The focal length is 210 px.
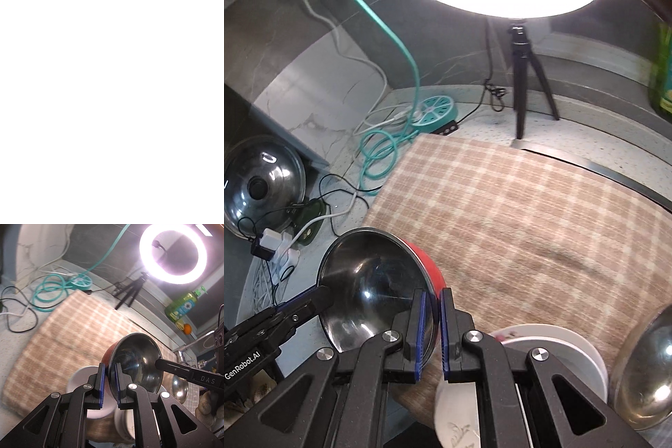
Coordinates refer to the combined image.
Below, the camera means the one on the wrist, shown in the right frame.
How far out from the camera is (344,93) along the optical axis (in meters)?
0.43

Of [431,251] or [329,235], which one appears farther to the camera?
[329,235]

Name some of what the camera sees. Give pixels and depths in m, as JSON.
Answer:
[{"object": "cloth", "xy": [533, 213], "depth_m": 0.269}, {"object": "tripod", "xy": [520, 74], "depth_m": 0.259}]

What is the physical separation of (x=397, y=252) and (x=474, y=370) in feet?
0.36

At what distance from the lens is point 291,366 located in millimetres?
336

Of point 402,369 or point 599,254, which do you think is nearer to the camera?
point 402,369

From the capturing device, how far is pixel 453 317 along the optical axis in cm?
9.1

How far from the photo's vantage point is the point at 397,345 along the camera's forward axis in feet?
0.23

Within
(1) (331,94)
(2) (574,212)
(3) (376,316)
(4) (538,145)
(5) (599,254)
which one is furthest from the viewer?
(1) (331,94)

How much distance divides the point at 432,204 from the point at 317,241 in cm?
32.9

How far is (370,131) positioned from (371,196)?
0.14 metres

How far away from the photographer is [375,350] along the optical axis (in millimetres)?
64

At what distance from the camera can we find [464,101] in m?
0.45

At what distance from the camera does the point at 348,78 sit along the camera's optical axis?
411 millimetres

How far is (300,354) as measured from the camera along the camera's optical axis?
34.3 cm

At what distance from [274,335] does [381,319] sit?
90 mm

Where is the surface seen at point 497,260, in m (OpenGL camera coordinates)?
(0.062, -0.045, -0.259)

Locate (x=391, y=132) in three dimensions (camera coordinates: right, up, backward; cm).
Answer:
(-14.2, 24.3, -50.6)
